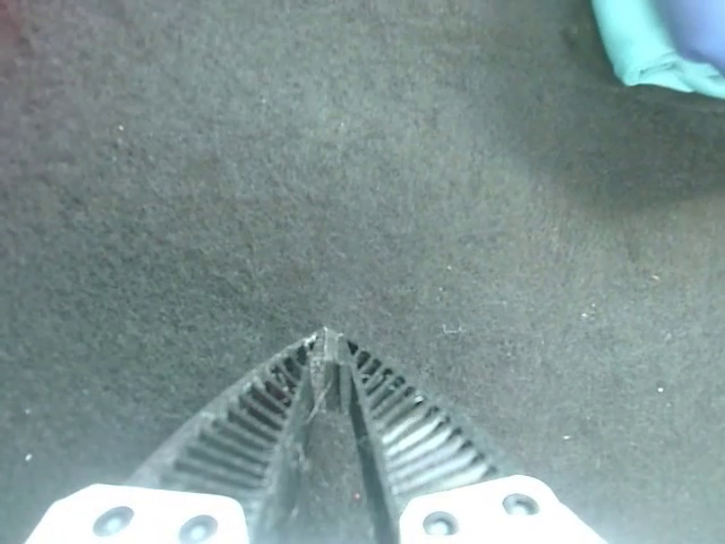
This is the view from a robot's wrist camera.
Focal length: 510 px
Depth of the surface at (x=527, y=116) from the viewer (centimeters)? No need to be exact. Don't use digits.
fifteen centimetres

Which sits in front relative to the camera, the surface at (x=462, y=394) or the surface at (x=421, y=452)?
the surface at (x=421, y=452)

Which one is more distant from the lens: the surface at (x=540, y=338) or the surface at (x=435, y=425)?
the surface at (x=540, y=338)

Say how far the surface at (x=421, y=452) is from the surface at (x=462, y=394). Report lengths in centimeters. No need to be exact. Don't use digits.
five centimetres

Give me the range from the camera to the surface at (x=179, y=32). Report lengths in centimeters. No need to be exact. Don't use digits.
fourteen centimetres

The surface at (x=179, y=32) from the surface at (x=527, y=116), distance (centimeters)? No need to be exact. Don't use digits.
ten centimetres

